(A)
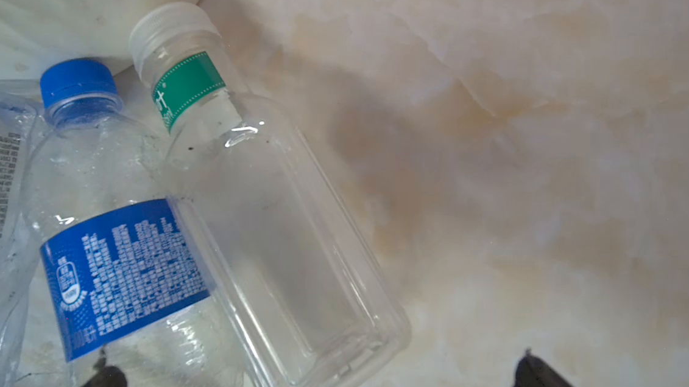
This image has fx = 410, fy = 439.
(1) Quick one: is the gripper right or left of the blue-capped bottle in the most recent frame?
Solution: right
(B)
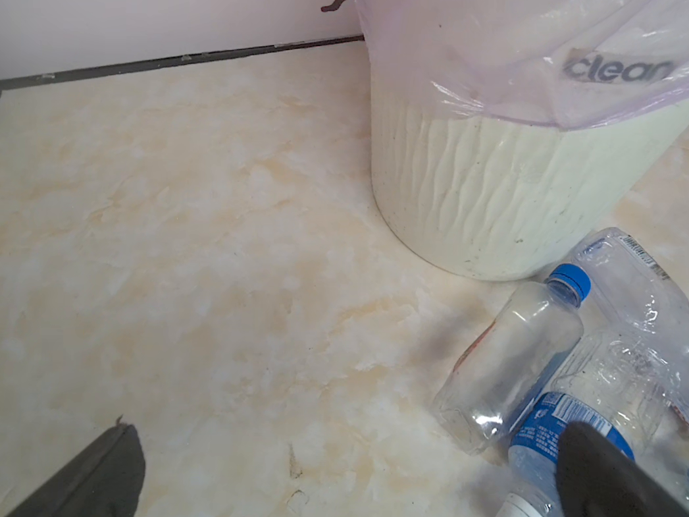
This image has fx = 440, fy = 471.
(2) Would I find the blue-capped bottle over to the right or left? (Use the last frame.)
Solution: right
